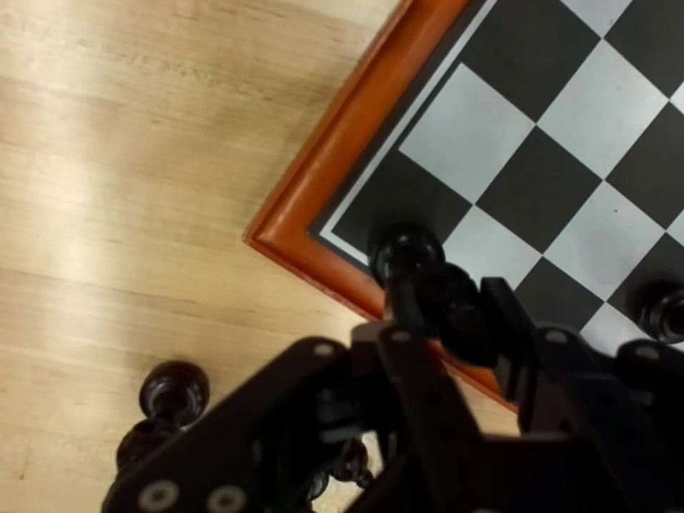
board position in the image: [358, 141]
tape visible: NO
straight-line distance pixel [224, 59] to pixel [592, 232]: 17 cm
